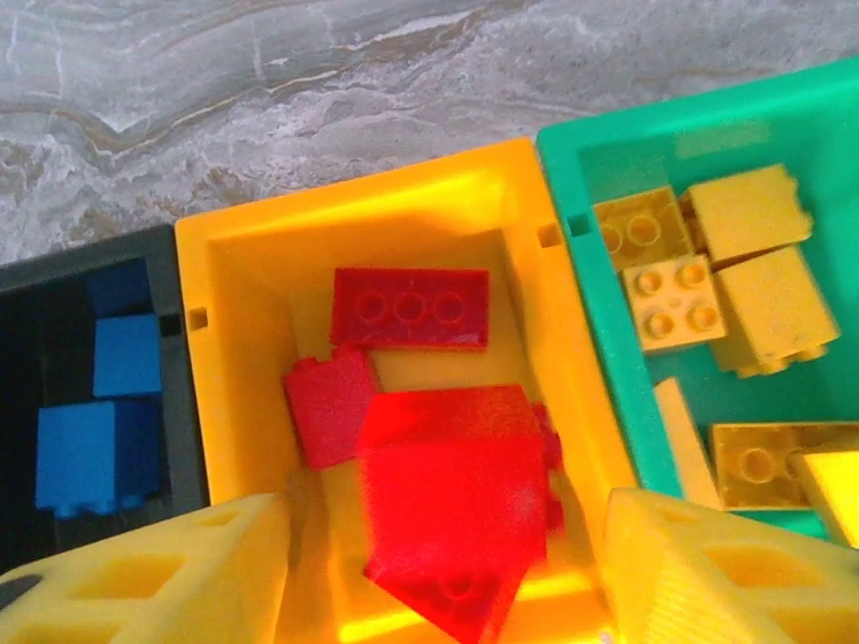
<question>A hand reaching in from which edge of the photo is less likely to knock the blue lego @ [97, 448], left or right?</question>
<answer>right</answer>
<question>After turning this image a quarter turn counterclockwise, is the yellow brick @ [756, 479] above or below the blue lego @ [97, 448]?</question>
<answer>above</answer>
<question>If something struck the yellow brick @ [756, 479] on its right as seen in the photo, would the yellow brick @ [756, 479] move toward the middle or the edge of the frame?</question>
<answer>the middle</answer>
